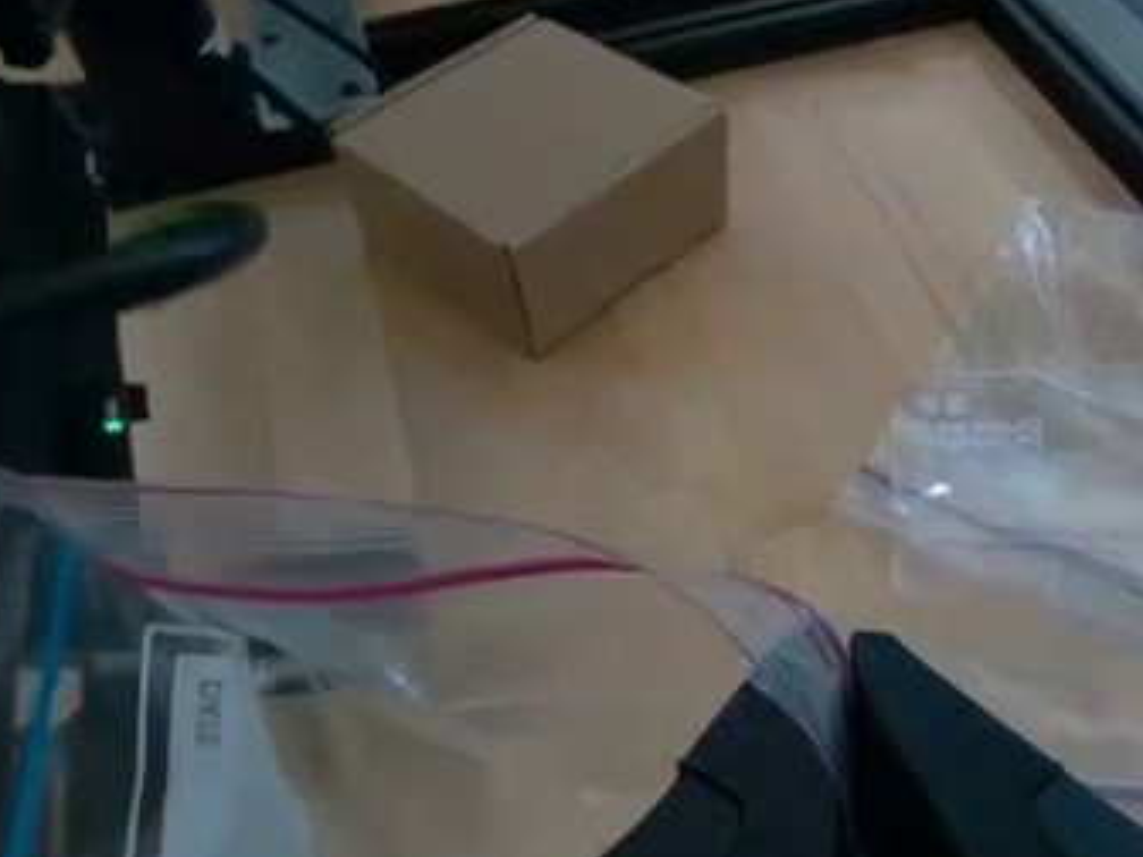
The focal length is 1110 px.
Prompt: What's the minimum gripper opening that fits around the small cardboard box?
A) 6 centimetres
B) 45 centimetres
C) 12 centimetres
D) 23 centimetres
Response: C) 12 centimetres

Prompt: What's the distance to the small cardboard box from the camera position?
A) 21 centimetres
B) 38 centimetres
C) 71 centimetres
Response: B) 38 centimetres

